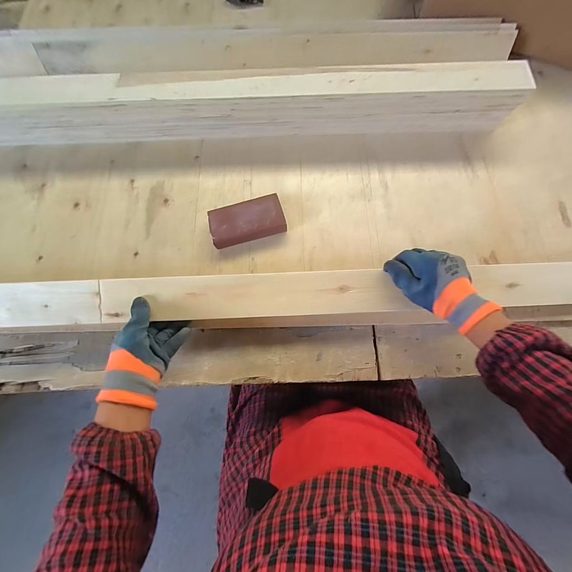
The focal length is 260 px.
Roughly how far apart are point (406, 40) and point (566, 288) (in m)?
0.60

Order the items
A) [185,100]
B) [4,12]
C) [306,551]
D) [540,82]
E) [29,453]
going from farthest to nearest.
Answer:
[29,453] > [4,12] > [540,82] > [185,100] > [306,551]

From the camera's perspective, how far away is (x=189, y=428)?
3.308ft

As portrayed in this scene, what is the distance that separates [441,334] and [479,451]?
815mm

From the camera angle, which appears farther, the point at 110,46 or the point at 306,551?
the point at 110,46

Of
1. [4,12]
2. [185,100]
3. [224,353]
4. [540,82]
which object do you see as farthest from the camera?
[4,12]

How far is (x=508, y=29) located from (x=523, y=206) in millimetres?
406

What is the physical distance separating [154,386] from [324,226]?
0.39m

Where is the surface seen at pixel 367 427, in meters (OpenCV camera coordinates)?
(0.133, 0.231, 0.428)

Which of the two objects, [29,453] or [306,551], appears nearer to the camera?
[306,551]

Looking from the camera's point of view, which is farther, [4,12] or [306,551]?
[4,12]

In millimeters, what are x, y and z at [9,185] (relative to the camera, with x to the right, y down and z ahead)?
(-604, -221, 573)

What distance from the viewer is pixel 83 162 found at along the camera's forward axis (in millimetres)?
599

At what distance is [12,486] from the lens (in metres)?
1.15

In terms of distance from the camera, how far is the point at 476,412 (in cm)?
95.6

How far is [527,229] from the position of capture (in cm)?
49.6

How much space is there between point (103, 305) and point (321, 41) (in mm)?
722

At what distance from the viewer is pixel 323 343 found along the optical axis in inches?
17.96

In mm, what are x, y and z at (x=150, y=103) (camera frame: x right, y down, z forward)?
(-258, -349, 499)

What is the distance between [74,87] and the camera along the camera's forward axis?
48.6 centimetres

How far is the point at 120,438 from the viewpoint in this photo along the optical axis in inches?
11.78

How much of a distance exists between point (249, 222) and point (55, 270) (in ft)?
1.27

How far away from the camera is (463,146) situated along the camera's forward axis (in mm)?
560
